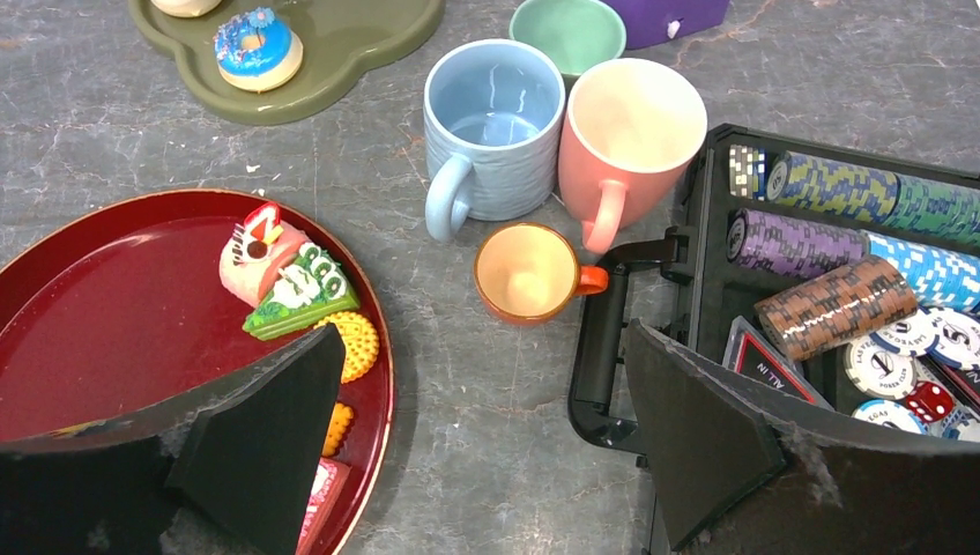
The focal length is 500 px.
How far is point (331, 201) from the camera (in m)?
0.387
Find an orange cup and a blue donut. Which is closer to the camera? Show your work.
Orange cup: at (528, 272), depth ≈ 31.3 cm
Blue donut: at (257, 26), depth ≈ 40.3 cm
Comparison: 31.3 < 40.3
Closer to the camera: orange cup
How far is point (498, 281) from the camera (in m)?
0.309
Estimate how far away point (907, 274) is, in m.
0.294
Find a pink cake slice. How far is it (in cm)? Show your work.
Pixel: (250, 268)
Opposite edges: (232, 236), (278, 271)
Apparent size = √((278 - 232)² + (271 - 236)²) = 58 px
Actual size ≈ 3.4 cm
Distance from the camera = focal length × actual size / apparent size = 500 × 3.4 / 58 = 29.3 cm
